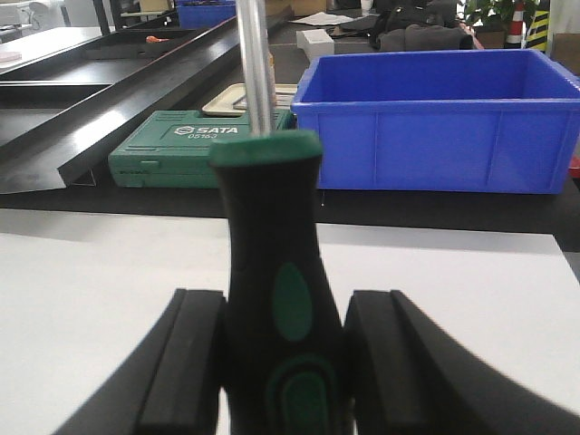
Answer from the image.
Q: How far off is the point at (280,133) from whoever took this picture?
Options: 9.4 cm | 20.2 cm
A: 9.4 cm
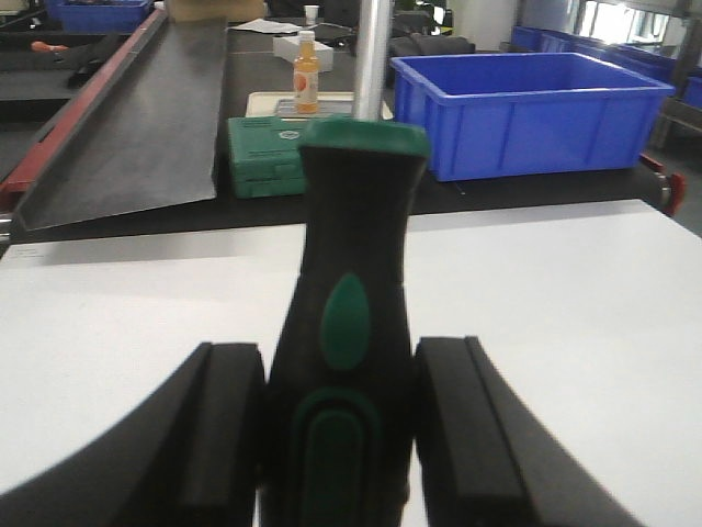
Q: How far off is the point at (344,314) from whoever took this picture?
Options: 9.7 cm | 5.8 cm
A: 9.7 cm
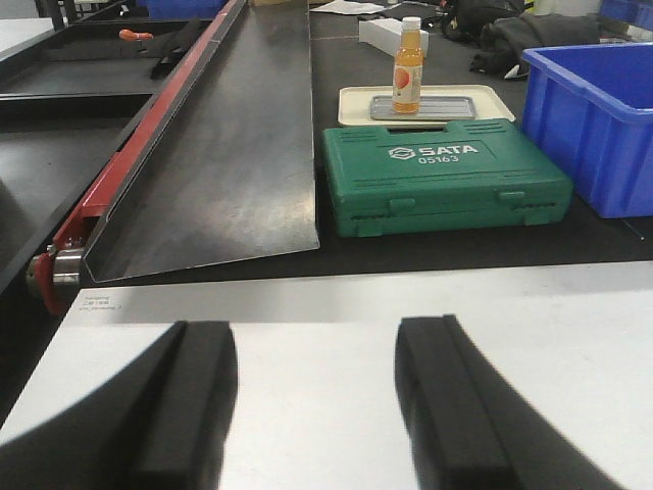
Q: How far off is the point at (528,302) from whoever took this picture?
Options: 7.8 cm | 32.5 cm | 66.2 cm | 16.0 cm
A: 66.2 cm
